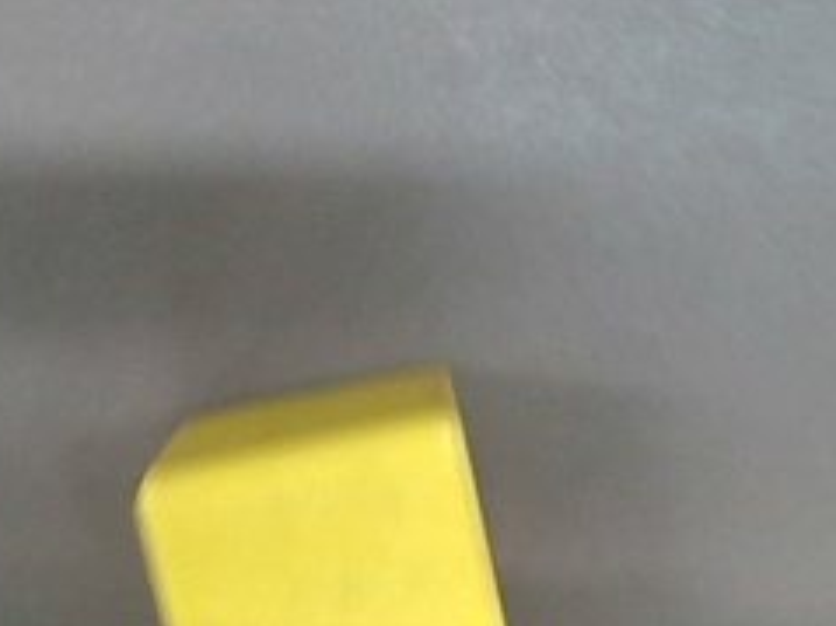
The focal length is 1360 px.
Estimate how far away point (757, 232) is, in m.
0.229
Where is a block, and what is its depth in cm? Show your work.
Position in the image: (330, 575)
Edge pixels: (159, 616), (488, 546)
Span in pixels = √((488 − 159)² + (616 − 546)²) = 336 px
Actual span ≈ 4.8 cm
Depth = focal length × actual span / span in pixels = 1360 × 4.8 / 336 = 19.4 cm
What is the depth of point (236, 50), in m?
0.224
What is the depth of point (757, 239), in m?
0.229
